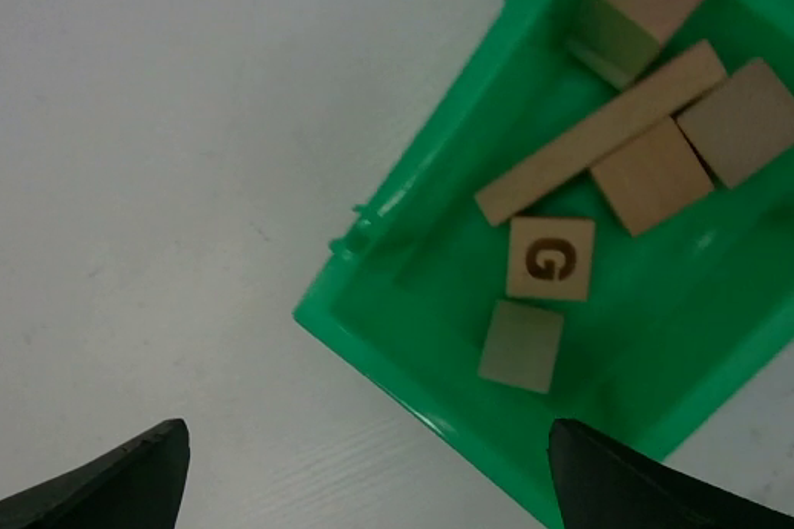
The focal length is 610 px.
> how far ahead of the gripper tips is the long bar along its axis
4.3 inches
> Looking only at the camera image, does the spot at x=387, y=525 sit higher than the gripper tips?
no
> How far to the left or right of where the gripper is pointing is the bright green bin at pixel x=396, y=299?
right: 0.4 inches
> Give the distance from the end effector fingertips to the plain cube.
4.4 inches
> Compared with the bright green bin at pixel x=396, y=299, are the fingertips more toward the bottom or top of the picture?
bottom
